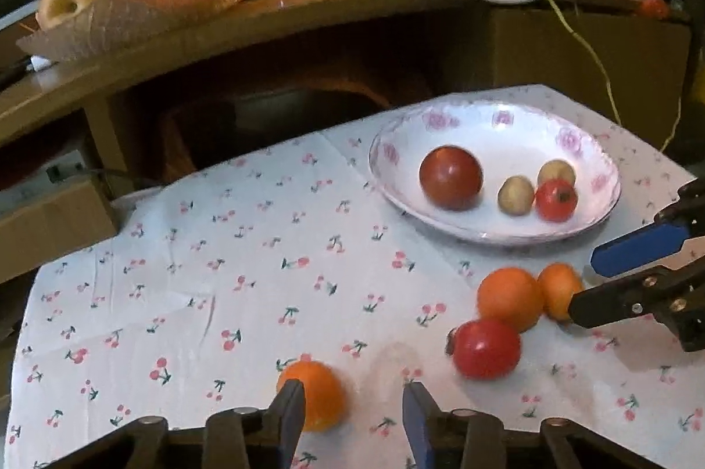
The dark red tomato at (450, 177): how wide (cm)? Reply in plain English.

The real-world width of the dark red tomato at (450, 177) is close to 4.3 cm.

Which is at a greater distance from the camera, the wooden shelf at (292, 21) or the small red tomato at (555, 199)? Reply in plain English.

Of the wooden shelf at (292, 21) and the small red tomato at (555, 199), the camera is farther from the wooden shelf.

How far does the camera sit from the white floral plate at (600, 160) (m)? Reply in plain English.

The depth of the white floral plate at (600, 160) is 0.276 m.

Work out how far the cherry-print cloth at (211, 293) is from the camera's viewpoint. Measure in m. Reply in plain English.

From the viewpoint of this photo, the cherry-print cloth at (211, 293) is 0.264 m away.

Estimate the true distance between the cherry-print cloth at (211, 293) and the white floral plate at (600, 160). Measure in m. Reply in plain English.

The estimated distance from the white floral plate at (600, 160) to the cherry-print cloth at (211, 293) is 0.292 m.

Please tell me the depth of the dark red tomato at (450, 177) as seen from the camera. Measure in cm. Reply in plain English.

Along the camera's viewing axis, the dark red tomato at (450, 177) is 26.6 cm out.

